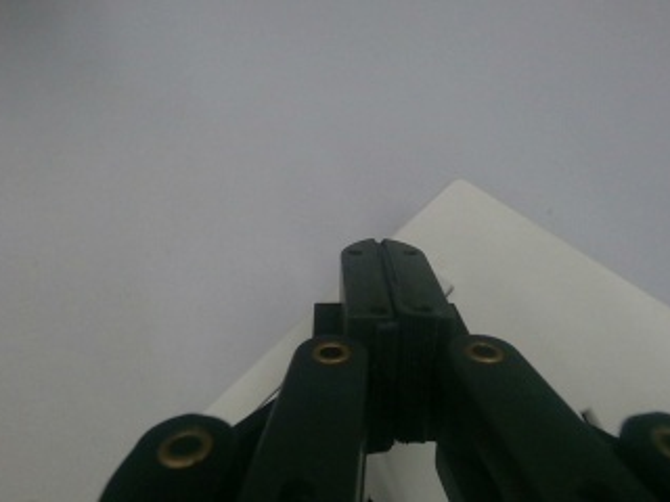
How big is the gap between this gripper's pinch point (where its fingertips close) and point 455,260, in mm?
31

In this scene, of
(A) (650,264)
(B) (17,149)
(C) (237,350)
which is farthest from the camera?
(B) (17,149)

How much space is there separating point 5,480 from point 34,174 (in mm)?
108

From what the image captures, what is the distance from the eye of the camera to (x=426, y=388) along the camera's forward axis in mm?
80

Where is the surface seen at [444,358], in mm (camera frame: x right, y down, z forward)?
(18, 18, 74)

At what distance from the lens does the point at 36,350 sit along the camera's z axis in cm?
13.2

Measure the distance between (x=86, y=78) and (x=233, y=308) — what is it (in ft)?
0.45

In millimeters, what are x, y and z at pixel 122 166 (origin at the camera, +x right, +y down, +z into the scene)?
(-82, -33, 173)

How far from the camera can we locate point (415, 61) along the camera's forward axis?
8.42 inches

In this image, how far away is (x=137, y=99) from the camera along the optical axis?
0.19m

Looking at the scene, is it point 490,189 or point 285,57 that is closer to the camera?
point 490,189

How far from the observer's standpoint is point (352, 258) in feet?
0.34

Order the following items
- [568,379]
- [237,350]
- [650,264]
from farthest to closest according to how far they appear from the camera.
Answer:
[650,264], [237,350], [568,379]

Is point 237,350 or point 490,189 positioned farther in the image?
point 490,189

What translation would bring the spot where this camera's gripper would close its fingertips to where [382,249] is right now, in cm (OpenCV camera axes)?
(0.5, -0.9, 0.4)

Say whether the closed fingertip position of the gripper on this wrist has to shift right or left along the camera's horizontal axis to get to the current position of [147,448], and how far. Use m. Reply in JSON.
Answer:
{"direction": "left", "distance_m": 0.031}

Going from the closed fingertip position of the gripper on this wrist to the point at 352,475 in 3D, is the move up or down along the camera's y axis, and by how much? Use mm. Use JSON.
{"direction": "down", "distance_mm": 16}

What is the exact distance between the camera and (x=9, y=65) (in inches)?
8.04

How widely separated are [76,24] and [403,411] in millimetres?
247

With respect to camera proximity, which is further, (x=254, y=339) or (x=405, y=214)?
(x=405, y=214)

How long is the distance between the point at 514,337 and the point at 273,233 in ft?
0.28

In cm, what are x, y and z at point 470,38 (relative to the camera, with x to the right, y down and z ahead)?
(6.7, -10.5, 22.6)

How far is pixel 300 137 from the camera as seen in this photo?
184 millimetres

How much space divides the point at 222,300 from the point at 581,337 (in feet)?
0.33

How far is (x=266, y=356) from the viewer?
4.28 inches

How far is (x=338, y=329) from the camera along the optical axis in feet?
0.28

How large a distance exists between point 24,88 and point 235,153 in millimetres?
105
